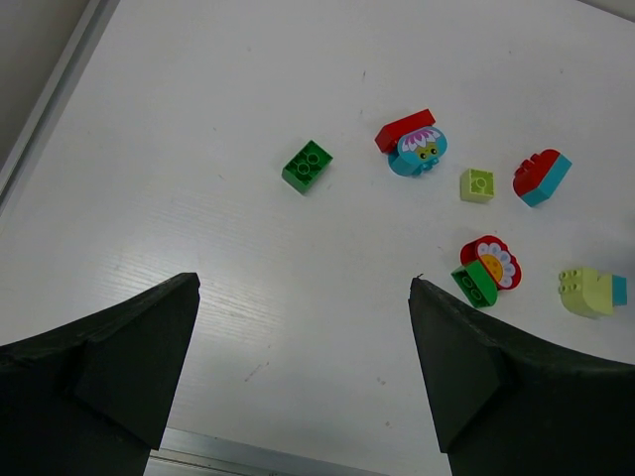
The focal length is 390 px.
### Check whether the width of the small green brick @ (310, 163) is under 59 mm.
yep

### What is the distance between the camera and the small green brick @ (310, 163) (millimetres)?
about 407 mm

### I'd like the real length of the small green brick @ (310, 163), please. Measure in millimetres.
about 51 mm

